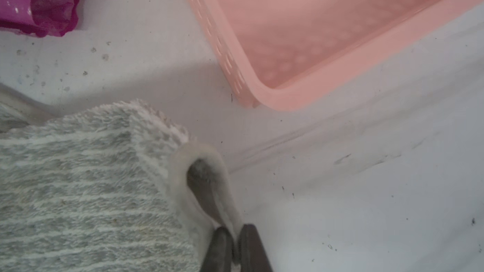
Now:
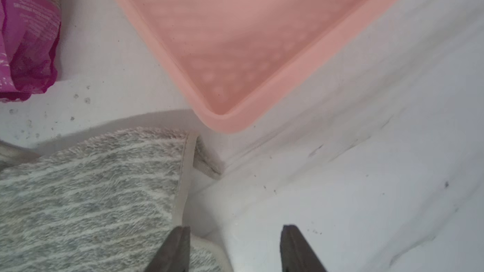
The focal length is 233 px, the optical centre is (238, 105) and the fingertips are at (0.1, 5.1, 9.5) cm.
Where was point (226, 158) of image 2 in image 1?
[247, 149]
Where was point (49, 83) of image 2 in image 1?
[67, 29]
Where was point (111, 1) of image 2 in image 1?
out of view
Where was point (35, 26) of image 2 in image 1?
out of view
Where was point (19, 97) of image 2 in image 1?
[35, 32]
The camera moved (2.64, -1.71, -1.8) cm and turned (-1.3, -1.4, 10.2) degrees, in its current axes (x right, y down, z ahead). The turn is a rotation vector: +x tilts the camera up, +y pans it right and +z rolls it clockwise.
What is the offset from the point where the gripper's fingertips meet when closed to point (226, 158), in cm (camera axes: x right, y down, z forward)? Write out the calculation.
Same point in image 1: (247, 149)
Lens distortion: small
With the camera's turn undone = (247, 149) rotated by (1.3, 1.4, -10.2) degrees = (260, 141)
Shift in x = 260 - 226 = 34 px
Pixels from centre = 260 - 238 = 22 px
Depth = (focal length * move right - pixels from centre * move ahead) / shift = (233 * 2.64 - 22 * (-1.8)) / 34 = (615.12 - (-39.6)) / 34 = 654.72 / 34 = 19.3 cm
Right of the camera ~ -0.9 cm
Down from the camera ~ 4.1 cm
From the fingertips = (right, down, depth) - fingertips = (-0.9, 4.1, 19.3) - (0.1, 5.1, 9.5) = (-1.0, -1.0, 9.8) cm
Between the fingers? no
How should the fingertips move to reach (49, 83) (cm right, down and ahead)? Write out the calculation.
Same point in image 1: (67, 29)
Lens distortion: small, but non-square pixels can throw off triangulation
Depth by eye ~ 18.9 cm
Right of the camera = (x - centre x) * depth / focal length = (49 - 238) * 18.9 / 233 = -15.3 cm
Down from the camera = (y - centre y) * depth / focal length = (83 - 105) * 18.9 / 233 = -1.8 cm
From the fingertips = (right, down, depth) - fingertips = (-15.3, -1.8, 18.9) - (0.1, 5.1, 9.5) = (-15.4, -6.9, 9.4) cm
Between the fingers? no
